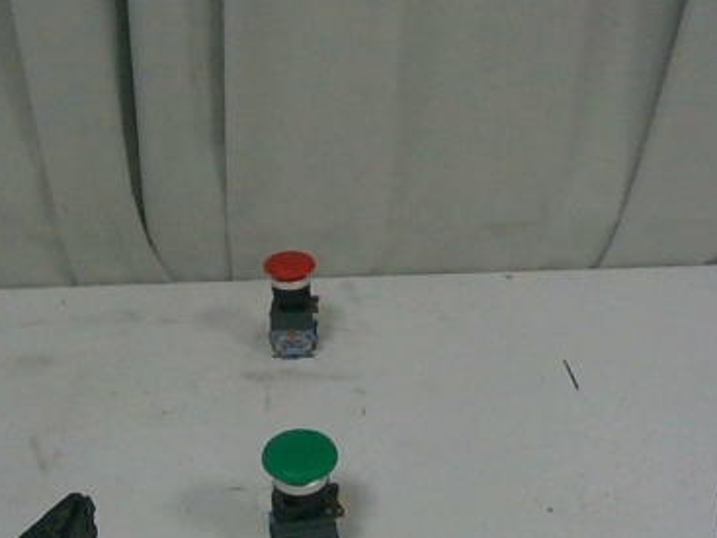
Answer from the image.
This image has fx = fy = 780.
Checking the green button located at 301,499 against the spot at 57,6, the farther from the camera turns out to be the spot at 57,6.
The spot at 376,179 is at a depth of 65.1 centimeters.
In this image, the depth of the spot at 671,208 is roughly 68.1 centimeters.
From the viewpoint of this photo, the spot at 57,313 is 65.5 centimeters away.
